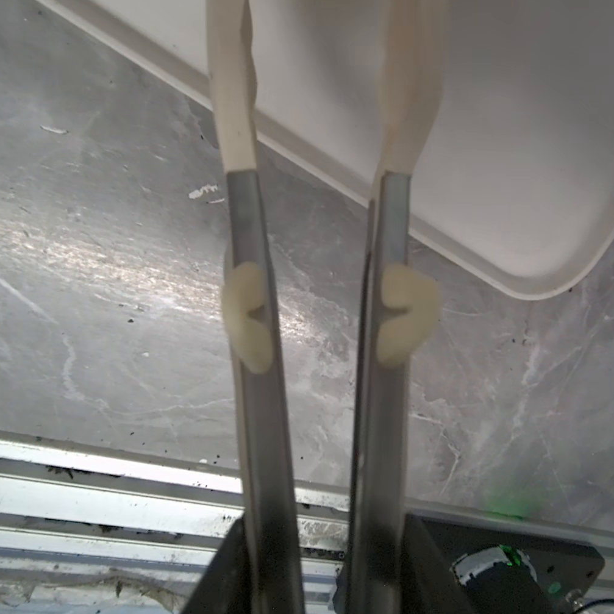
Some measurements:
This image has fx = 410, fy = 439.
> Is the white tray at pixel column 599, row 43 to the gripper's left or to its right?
Right, judging by the image.
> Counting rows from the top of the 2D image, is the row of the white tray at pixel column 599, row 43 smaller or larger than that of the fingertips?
The row number is smaller for the white tray at pixel column 599, row 43.
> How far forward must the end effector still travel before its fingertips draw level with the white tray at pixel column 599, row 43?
Something like 13.7 centimeters.
